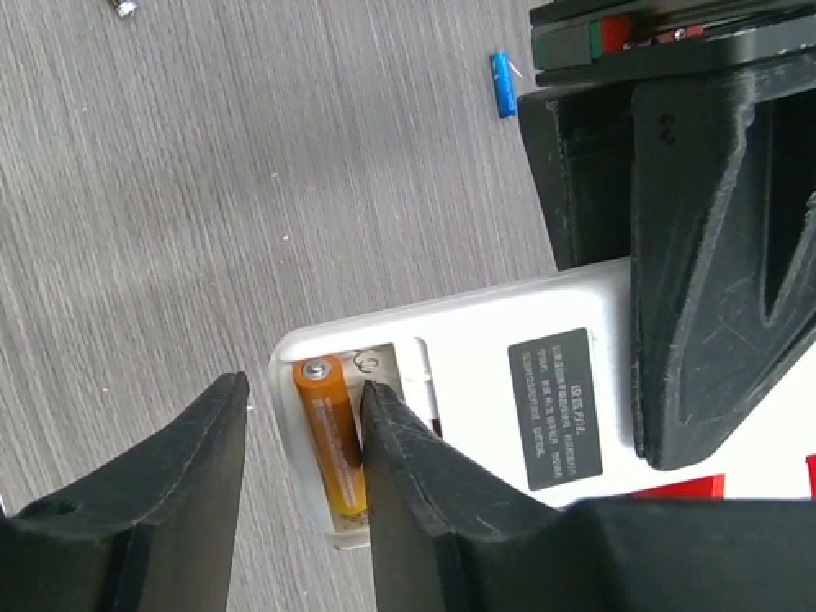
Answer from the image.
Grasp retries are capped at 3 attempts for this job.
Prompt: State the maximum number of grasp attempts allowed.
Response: 3 attempts

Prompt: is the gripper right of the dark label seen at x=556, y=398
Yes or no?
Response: No

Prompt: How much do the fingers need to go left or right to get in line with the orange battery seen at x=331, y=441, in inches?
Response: right by 0.3

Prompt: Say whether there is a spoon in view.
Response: No, there is no spoon in view.

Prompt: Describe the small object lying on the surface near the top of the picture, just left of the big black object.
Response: It is a small blue cylinder.

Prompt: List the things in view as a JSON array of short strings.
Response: ["orange battery", "white plastic device with an open battery compartment", "dark label with printed text", "small blue cylinder", "black gripper fingers", "black plastic object", "grey wood-grain surface"]

